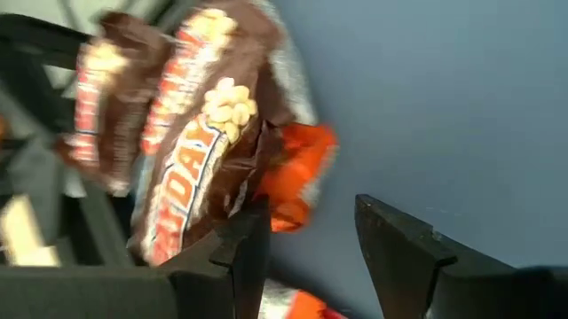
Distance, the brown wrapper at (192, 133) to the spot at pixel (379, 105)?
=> About 6.7 centimeters.
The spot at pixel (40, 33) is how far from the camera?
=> Somewhere near 17.8 centimeters.
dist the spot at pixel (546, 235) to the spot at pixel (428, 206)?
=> ~3.3 centimeters
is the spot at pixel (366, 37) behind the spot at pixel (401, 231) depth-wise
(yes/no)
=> Yes
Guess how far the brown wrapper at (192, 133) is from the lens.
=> Roughly 9.1 centimeters.
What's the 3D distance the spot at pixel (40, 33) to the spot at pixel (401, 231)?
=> 23.3 centimeters
